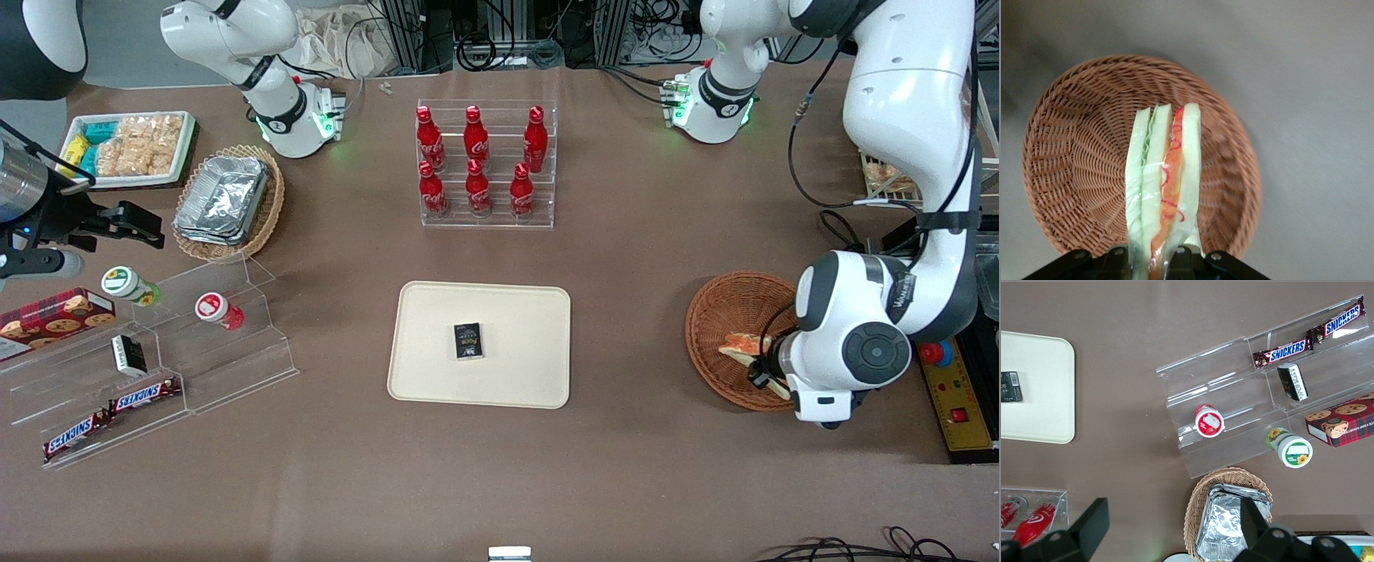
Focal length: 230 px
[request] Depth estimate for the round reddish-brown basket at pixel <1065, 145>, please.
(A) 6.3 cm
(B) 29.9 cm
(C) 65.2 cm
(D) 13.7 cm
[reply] B
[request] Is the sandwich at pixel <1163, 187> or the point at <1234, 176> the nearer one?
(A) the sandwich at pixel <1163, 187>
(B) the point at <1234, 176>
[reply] A
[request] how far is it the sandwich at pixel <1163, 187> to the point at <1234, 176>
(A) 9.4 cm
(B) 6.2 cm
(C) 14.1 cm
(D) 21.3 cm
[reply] C
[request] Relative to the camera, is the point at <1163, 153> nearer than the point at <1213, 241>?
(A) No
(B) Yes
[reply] B
